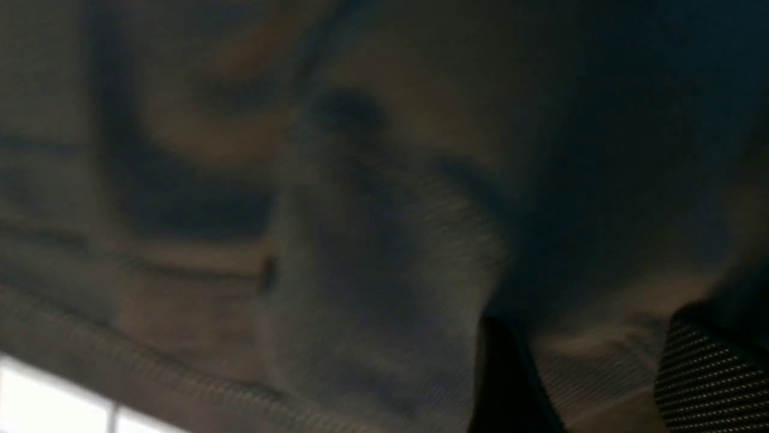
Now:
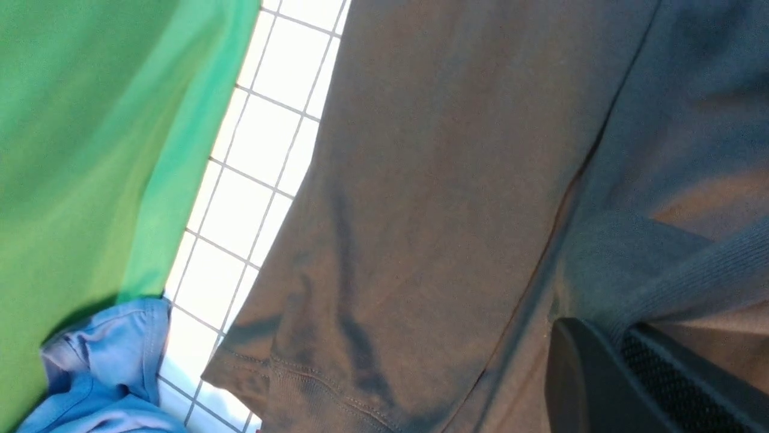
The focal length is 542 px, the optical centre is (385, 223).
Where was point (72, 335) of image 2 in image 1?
out of view
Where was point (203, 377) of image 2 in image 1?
out of view
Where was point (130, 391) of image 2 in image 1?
out of view
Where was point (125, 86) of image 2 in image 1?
out of view
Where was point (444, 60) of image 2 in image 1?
out of view
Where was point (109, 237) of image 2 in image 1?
out of view
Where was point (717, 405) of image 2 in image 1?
on the gripper
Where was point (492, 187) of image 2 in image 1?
out of view
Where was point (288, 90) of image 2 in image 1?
out of view
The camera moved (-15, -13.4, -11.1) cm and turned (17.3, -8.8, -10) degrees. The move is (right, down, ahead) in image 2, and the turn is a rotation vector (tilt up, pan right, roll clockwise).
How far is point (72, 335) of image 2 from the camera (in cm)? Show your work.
Match in image 1: out of view, so can't triangulate
Estimated depth ≈ 32.9 cm
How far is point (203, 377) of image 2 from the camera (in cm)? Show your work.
Match in image 1: out of view, so can't triangulate
Estimated depth ≈ 32.5 cm
